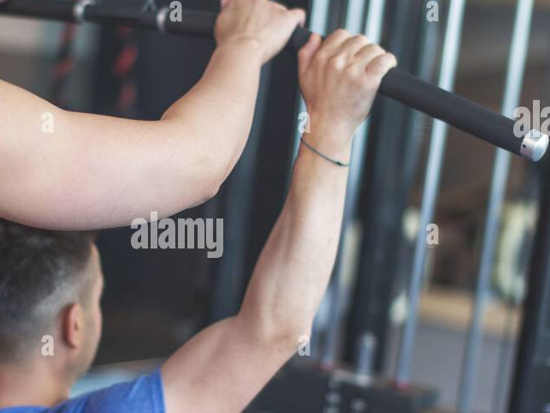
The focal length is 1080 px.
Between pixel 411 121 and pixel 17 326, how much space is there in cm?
144

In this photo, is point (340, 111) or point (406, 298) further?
point (406, 298)

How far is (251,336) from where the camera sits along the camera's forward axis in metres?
1.21

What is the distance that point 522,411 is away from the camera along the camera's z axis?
1632 millimetres

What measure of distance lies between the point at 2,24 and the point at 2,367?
555cm

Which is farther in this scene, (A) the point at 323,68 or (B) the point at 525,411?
(B) the point at 525,411

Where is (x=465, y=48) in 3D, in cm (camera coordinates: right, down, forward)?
(110, -91, 646)

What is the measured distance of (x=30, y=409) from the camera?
1231 millimetres

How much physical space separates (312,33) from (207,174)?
321 millimetres

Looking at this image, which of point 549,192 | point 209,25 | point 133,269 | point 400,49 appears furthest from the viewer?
point 133,269

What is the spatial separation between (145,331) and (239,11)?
512 cm

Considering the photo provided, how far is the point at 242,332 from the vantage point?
1.22 metres

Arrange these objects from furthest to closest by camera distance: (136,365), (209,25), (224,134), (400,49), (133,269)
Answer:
(133,269) > (136,365) > (400,49) > (209,25) > (224,134)

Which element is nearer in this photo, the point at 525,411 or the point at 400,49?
the point at 525,411

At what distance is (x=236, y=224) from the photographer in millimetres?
2123

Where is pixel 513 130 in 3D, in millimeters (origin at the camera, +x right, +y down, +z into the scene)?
(243, -76, 1141)

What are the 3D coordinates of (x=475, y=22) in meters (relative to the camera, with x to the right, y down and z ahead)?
(1.15, -1.05, 6.45)

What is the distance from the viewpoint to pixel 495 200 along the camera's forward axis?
2.35 m

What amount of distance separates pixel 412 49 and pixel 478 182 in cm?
396

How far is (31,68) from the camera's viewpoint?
21.2 ft

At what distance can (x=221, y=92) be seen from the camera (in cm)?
108

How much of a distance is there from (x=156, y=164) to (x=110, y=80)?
586 centimetres

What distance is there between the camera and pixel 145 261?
671 centimetres
